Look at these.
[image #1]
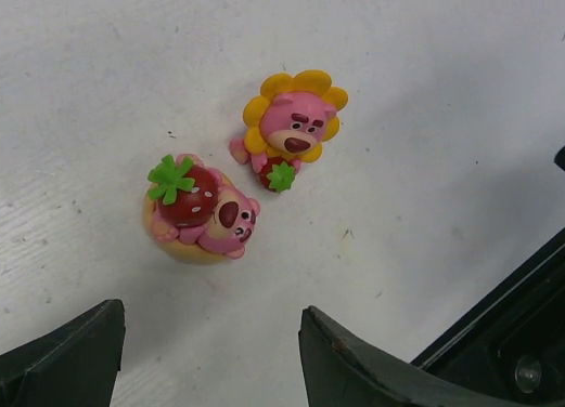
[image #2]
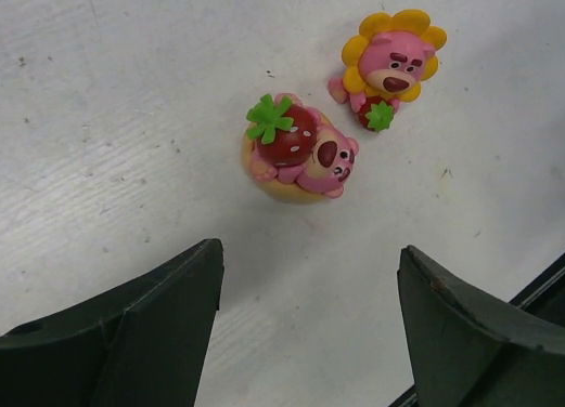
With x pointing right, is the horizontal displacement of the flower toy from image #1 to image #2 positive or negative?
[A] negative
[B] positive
B
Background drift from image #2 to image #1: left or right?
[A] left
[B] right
A
